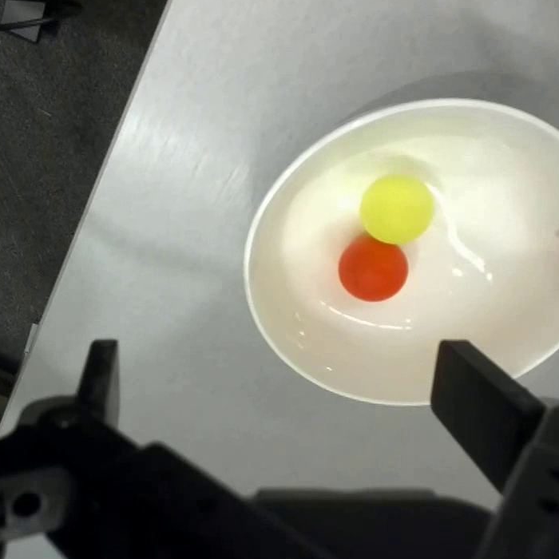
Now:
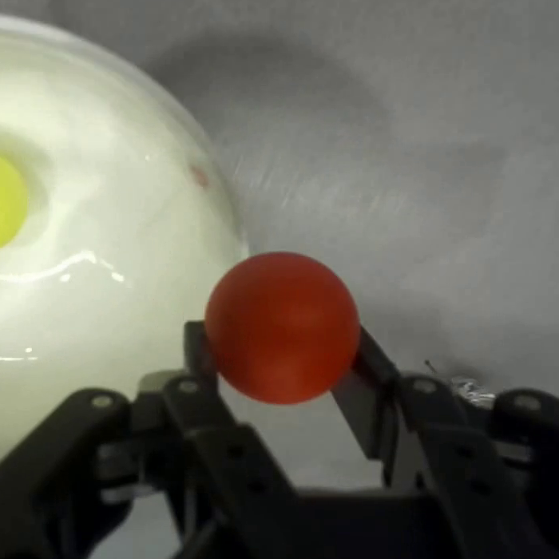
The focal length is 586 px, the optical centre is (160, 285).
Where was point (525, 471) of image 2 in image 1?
on the gripper
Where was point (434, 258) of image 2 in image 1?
out of view
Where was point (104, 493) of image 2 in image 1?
on the gripper
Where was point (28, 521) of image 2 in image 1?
on the gripper
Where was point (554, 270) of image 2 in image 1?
out of view
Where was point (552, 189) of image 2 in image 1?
out of view
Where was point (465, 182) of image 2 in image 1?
out of view
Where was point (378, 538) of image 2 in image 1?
on the gripper
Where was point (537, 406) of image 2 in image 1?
on the gripper
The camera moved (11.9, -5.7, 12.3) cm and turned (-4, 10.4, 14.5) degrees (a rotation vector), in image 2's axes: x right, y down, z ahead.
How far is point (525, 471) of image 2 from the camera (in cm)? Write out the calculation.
Same point in image 1: it moves with the camera, so can't triangulate
Estimated depth ~ 11.6 cm
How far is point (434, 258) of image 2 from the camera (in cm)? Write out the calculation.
Same point in image 1: out of view, so can't triangulate
Estimated depth ~ 30.8 cm
